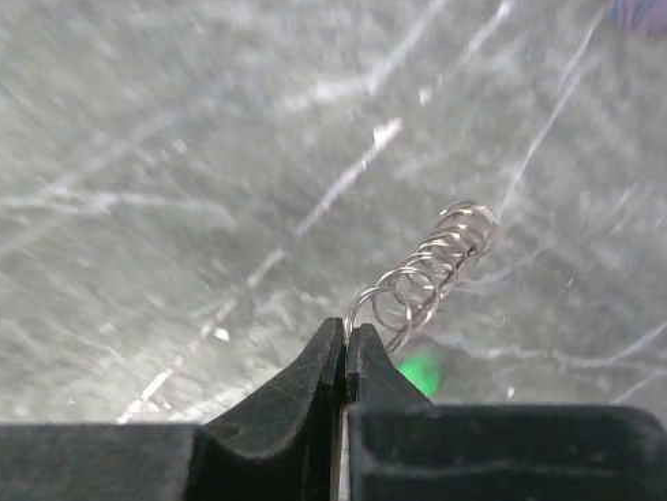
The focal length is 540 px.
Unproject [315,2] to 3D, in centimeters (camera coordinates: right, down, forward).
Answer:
(-1.2, -17.1, 37.6)

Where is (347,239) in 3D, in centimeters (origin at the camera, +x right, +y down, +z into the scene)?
(0.9, -0.7, 33.8)

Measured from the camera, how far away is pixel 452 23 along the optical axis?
360 mm

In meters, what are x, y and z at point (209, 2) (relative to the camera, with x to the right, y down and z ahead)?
(-0.087, -0.174, 0.387)

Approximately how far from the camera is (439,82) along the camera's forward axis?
352 mm

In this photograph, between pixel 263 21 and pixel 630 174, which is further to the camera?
pixel 263 21

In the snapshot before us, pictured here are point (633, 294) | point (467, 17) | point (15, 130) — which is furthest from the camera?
point (15, 130)

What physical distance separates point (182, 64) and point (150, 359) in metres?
0.199

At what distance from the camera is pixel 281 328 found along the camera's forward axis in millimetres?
332

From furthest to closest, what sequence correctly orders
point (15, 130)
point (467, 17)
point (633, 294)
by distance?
1. point (15, 130)
2. point (467, 17)
3. point (633, 294)

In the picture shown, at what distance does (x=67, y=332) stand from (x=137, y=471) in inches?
13.96

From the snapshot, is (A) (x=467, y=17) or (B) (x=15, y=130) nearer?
(A) (x=467, y=17)

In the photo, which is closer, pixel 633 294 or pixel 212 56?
pixel 633 294

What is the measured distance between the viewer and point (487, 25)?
0.357 metres

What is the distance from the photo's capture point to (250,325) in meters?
0.335

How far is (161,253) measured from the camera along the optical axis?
352 mm

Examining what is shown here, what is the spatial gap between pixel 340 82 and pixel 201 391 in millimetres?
217

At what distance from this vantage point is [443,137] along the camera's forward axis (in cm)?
34.4

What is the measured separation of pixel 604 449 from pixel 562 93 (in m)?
0.354

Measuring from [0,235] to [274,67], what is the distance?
0.214 m

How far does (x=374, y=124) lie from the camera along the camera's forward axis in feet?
1.154

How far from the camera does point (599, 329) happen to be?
1.007 ft

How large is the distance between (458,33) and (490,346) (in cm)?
20.8
